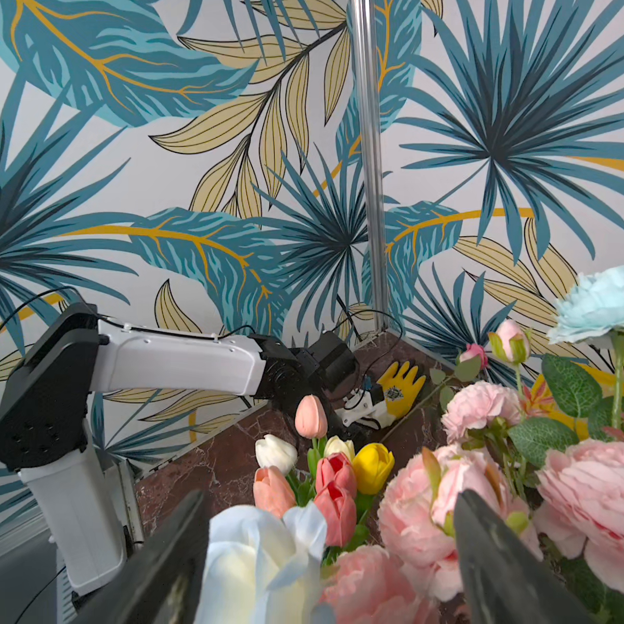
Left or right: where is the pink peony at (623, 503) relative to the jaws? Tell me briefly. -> From what I can see, right.
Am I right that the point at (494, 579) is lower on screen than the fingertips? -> Yes.
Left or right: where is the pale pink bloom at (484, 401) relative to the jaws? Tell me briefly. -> For the pale pink bloom at (484, 401), it's right.
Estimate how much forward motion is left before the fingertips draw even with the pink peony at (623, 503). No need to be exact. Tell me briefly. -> 5cm in the pointing direction.
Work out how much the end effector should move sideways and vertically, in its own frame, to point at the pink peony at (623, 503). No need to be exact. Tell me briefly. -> Move 14cm to the right and 6cm down.
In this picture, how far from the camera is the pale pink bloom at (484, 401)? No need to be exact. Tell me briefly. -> Roughly 28cm from the viewpoint.
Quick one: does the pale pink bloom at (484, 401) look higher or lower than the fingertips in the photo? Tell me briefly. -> The pale pink bloom at (484, 401) is higher in the photo.
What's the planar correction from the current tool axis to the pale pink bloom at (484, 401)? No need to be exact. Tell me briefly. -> Move the gripper 12cm to the right and 10cm down.
